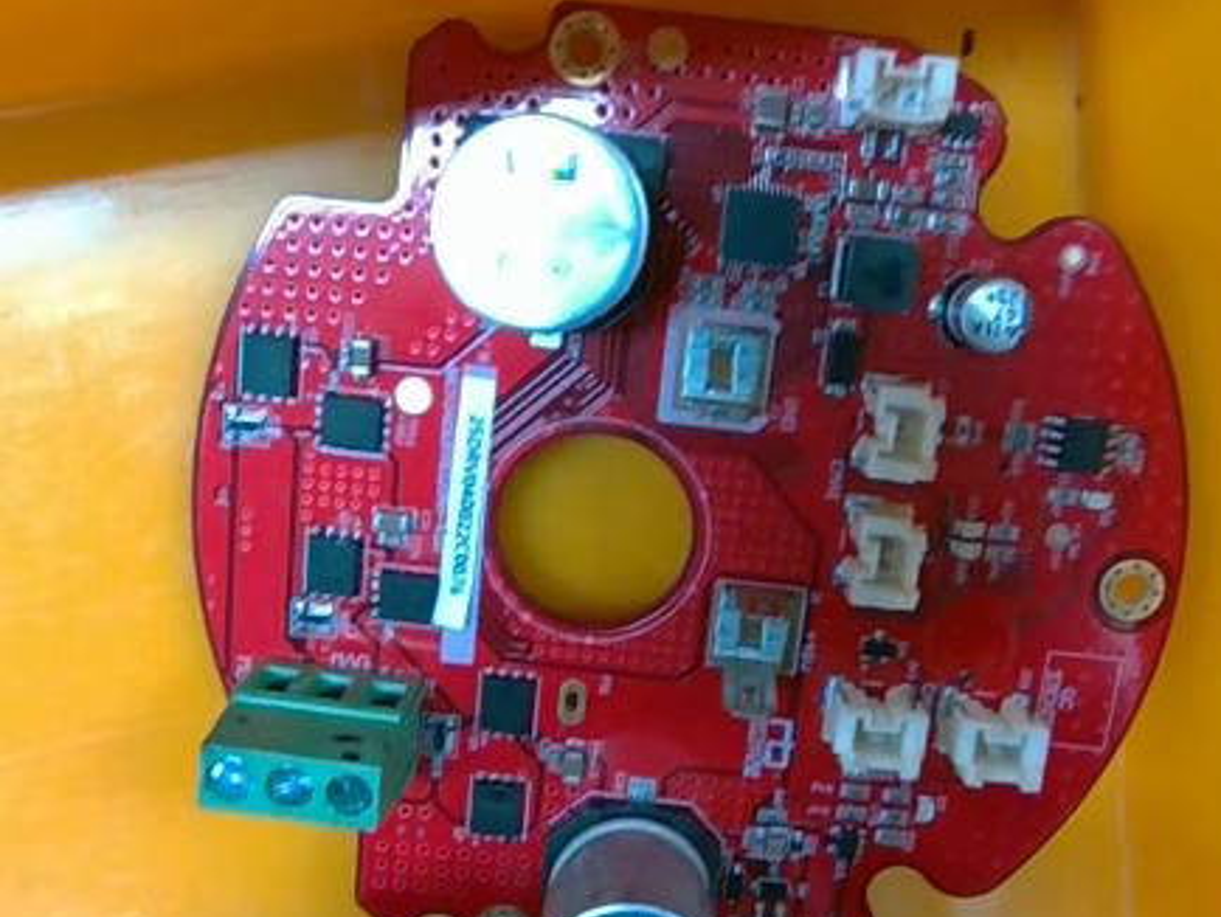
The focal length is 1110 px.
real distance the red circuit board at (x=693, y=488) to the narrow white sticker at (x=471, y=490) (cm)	2.0
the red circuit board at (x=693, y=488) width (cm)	8.1
